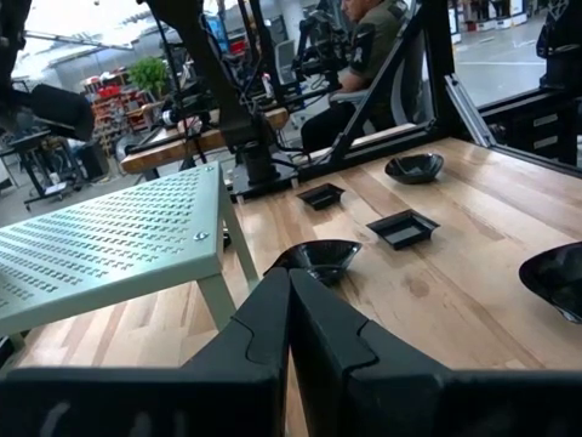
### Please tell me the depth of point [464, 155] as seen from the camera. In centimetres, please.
It's about 73.3 centimetres away.

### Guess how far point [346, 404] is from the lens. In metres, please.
I'd estimate 0.062 metres.

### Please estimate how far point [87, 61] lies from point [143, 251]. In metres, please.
My estimate is 4.121 metres.

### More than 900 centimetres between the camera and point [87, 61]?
No.

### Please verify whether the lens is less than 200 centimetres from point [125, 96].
No.

